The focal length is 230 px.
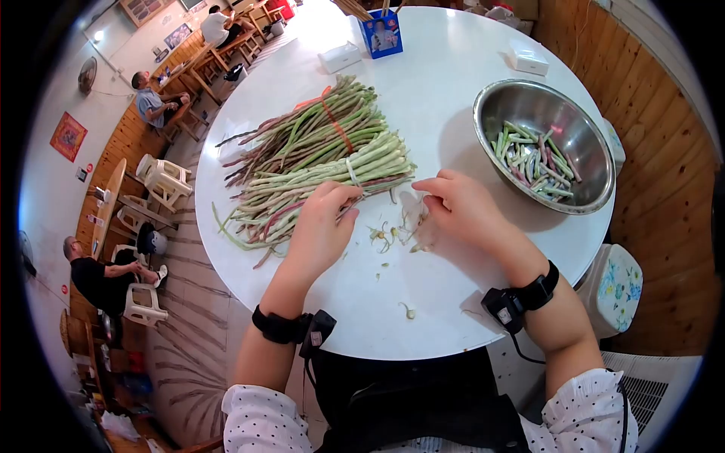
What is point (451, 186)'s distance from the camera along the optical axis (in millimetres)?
269

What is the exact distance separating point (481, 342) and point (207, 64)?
14.340ft

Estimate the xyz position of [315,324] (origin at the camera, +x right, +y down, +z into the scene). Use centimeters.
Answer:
(-7.6, 12.8, 26.7)

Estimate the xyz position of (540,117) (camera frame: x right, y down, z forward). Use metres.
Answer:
(0.290, -0.187, 0.302)

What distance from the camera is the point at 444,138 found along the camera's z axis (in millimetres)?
401

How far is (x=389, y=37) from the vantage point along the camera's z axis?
18.72 inches

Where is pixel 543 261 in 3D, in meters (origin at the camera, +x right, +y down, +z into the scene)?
(0.207, 0.047, 0.230)

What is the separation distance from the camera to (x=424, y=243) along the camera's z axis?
33.9cm

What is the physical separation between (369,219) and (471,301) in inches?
7.98

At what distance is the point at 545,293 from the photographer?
0.219 metres

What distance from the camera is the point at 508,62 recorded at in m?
0.438

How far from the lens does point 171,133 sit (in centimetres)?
223.2

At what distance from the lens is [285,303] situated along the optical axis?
0.802ft

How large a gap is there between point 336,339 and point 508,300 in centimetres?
25.4

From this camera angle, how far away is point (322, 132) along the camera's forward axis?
0.378 meters
